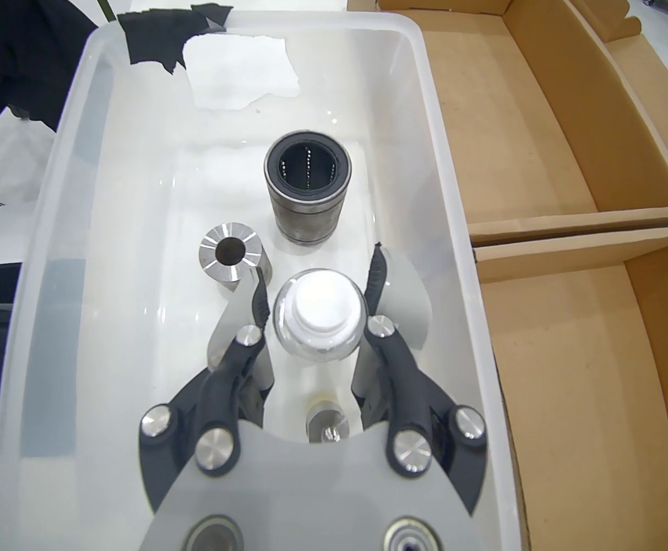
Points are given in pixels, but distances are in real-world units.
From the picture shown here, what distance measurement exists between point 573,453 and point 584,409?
1.35 inches

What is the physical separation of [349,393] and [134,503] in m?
0.160

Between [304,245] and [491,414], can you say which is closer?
[491,414]

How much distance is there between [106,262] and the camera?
15.2cm

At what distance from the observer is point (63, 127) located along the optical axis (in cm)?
11.9

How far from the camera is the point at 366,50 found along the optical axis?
0.161 m

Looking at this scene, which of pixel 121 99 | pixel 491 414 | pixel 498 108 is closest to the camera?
pixel 491 414

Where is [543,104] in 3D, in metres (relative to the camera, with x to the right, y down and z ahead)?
(0.229, -0.186, 0.268)

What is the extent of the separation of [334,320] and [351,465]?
0.049 meters

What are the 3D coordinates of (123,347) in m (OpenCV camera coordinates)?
(-0.140, 0.048, 0.168)

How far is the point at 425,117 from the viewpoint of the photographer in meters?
0.136

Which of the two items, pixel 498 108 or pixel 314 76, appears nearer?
pixel 314 76

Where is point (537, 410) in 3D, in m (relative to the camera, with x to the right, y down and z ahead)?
(0.153, 0.102, 0.195)

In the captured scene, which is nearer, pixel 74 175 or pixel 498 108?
pixel 74 175

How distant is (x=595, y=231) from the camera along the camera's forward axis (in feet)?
0.542

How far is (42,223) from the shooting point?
108 mm

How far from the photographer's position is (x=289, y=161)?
0.525 ft

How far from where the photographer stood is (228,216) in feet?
0.699

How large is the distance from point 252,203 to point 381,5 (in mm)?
286

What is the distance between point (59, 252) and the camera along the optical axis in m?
0.116

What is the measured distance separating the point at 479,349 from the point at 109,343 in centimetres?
20.2

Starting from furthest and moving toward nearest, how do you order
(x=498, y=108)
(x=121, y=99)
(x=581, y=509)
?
(x=498, y=108) → (x=581, y=509) → (x=121, y=99)

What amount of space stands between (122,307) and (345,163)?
0.173 metres
